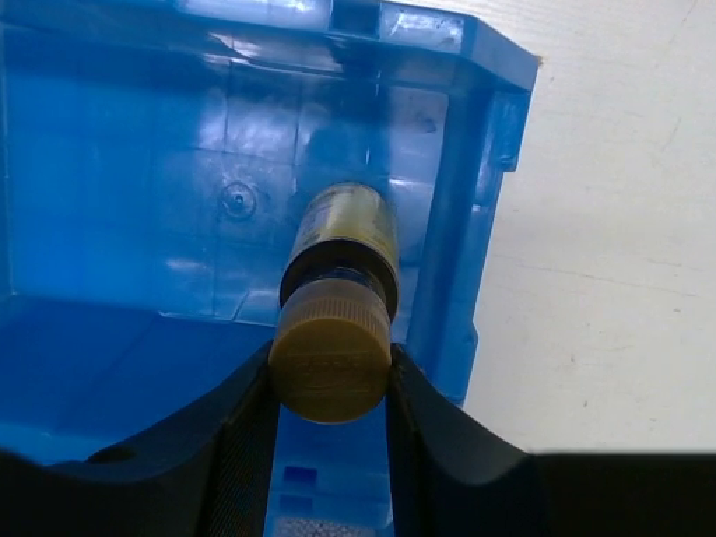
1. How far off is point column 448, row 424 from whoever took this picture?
89 mm
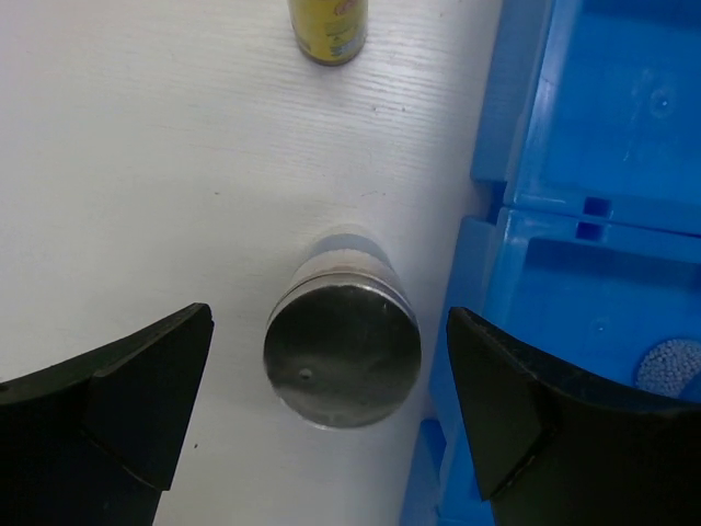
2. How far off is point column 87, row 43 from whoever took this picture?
268 mm
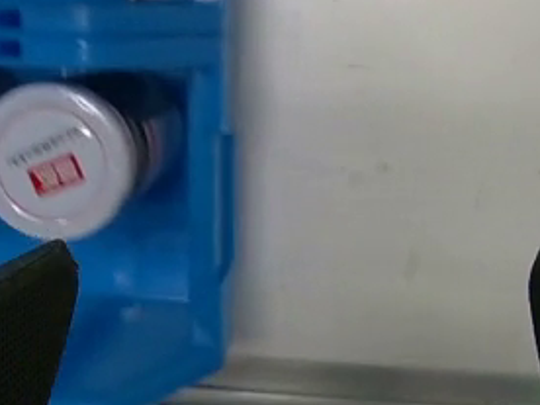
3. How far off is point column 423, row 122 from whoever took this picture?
373 mm
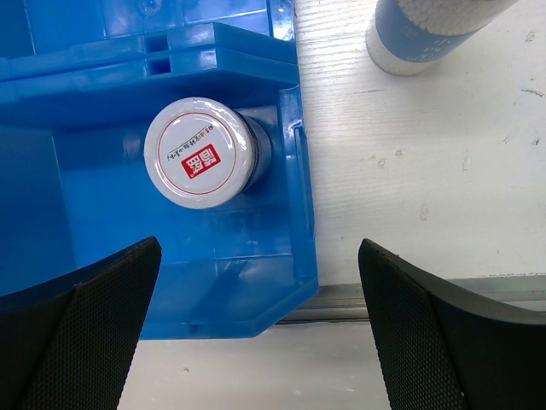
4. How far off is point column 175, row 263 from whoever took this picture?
299 mm
